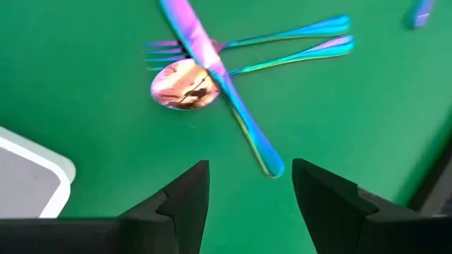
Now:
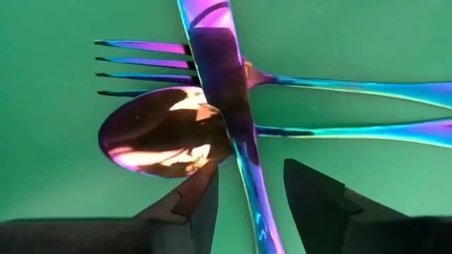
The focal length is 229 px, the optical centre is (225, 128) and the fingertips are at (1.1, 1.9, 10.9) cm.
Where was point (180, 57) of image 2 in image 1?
[177, 46]
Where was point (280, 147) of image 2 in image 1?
[244, 80]
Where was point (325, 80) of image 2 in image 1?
[255, 37]
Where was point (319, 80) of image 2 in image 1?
[251, 38]
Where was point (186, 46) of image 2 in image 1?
[178, 40]
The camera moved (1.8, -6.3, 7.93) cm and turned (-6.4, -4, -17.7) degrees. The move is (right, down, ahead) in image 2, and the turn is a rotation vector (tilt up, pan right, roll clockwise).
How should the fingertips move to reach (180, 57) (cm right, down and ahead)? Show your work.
Same point in image 1: (177, 46)
Lens distortion: small
Corrected for the turn = (177, 46) rotated by (6.4, 4, 17.7) degrees = (223, 8)
Parallax in y = 8 - 57 = -49 px
Pixels from centre = 8 - 128 = -120 px
Depth = (focal length · move down - pixels from centre · move ahead) / parallax = (229 · (-6.3) - (-120) · 7.93) / (-49) = (-1442.7 - (-951.6)) / (-49) = -491.1 / (-49) = 10.0 cm
Right of the camera = (x - centre x) · depth / focal length = (180 - 225) · 10.0 / 229 = -2.0 cm
Down from the camera = (y - centre y) · depth / focal length = (57 - 128) · 10.0 / 229 = -3.1 cm
Offset = (right, down, depth) - fingertips = (-2.0, -3.1, 10.0) - (1.1, 1.9, 10.9) = (-3.1, -5.0, -0.9) cm
Between the fingers? no
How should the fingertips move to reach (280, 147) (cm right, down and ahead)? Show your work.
Same point in image 1: (244, 80)
Lens distortion: small
Corrected for the turn = (244, 80) rotated by (6.4, 4, 17.7) degrees = (279, 63)
Parallax in y = 63 - 147 = -84 px
Pixels from centre = 63 - 128 = -65 px
Depth = (focal length · move down - pixels from centre · move ahead) / parallax = (229 · (-6.3) - (-65) · 7.93) / (-84) = (-1442.7 - (-515.45)) / (-84) = -927.25 / (-84) = 11.0 cm
Right of the camera = (x - centre x) · depth / focal length = (280 - 225) · 11.0 / 229 = 2.6 cm
Down from the camera = (y - centre y) · depth / focal length = (147 - 128) · 11.0 / 229 = 0.9 cm
Offset = (right, down, depth) - fingertips = (2.6, 0.9, 11.0) - (1.1, 1.9, 10.9) = (1.5, -1.0, 0.1) cm
Between the fingers? yes
